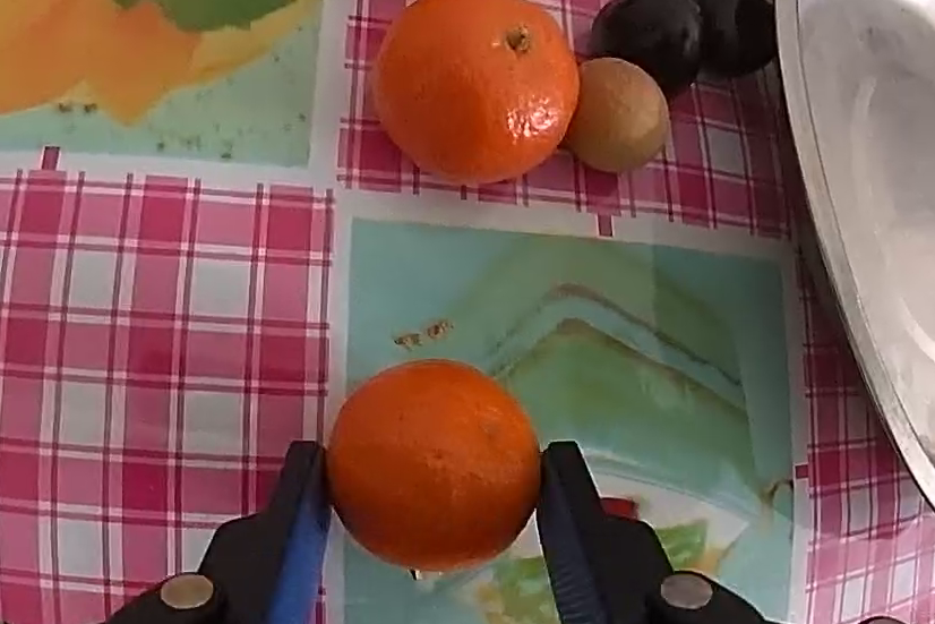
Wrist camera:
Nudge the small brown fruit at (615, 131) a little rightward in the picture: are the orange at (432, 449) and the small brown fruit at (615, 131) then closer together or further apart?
further apart
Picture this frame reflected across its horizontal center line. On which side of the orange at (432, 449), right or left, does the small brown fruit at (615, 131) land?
right
